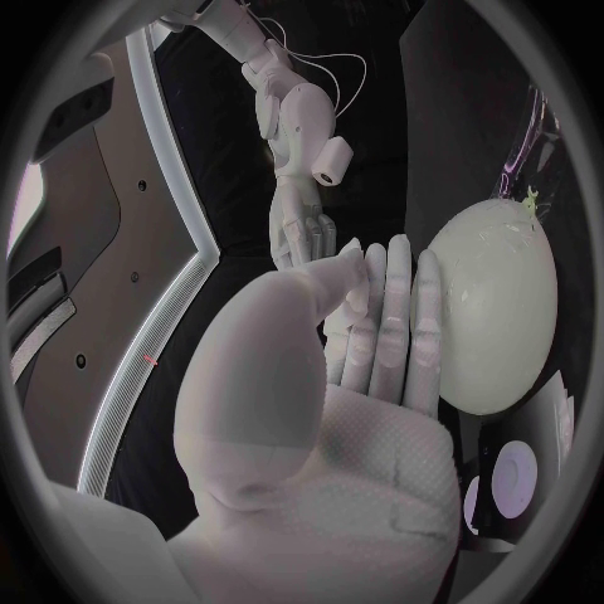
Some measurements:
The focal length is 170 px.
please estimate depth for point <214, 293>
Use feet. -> The z-distance from the camera to point <214, 293> is 4.1ft.
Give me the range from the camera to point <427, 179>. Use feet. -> The distance between the camera and point <427, 179> comes out to 1.1ft.
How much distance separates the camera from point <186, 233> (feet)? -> Seen from the camera, point <186, 233> lies at a depth of 4.0ft.
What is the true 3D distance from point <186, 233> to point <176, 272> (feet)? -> In the real scene, point <186, 233> and point <176, 272> are separated by 0.9ft, point to point.
